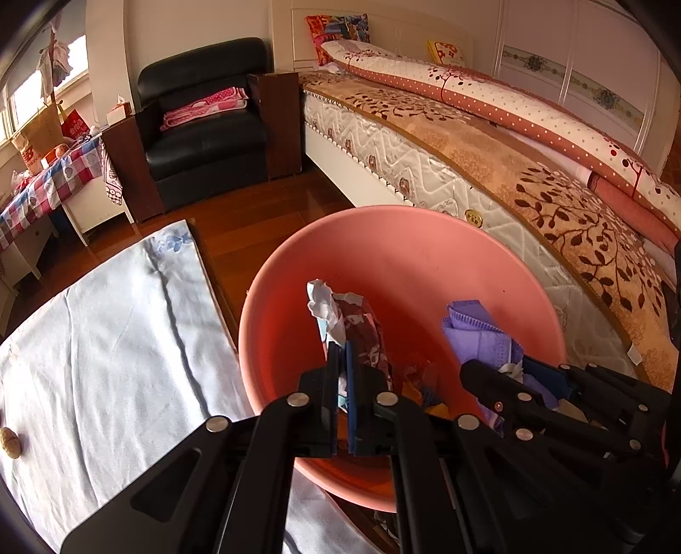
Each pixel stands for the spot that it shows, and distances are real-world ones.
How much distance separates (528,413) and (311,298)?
11.4 cm

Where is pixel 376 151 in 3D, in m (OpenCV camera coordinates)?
(0.100, -0.366, 0.673)

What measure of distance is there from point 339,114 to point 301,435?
0.955 m

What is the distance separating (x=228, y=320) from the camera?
0.186m

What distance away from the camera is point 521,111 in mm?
423

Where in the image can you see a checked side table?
[43, 187]

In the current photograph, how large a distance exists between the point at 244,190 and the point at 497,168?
3.655ft

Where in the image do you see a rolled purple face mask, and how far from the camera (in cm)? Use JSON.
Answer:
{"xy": [476, 333], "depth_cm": 13.6}

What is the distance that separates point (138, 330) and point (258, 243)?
2.686 ft

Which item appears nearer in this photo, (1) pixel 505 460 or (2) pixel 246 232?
(1) pixel 505 460

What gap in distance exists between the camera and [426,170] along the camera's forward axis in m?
0.531

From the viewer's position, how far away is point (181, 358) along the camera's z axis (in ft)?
0.504

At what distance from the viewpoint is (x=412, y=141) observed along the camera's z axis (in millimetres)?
521

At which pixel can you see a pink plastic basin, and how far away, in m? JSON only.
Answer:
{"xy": [404, 255], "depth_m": 0.249}

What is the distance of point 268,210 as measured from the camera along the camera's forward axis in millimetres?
1076

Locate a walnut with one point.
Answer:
(10,443)

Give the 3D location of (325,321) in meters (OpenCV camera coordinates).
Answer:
(-0.008, 0.020, 0.127)

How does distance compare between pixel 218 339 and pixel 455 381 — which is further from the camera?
pixel 455 381

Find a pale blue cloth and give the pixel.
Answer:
(106, 341)

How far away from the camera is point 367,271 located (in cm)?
25.5

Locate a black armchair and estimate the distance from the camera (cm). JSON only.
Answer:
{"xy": [204, 127], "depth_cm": 90.0}

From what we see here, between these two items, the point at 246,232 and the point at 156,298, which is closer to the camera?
the point at 156,298

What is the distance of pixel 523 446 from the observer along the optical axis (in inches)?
2.09
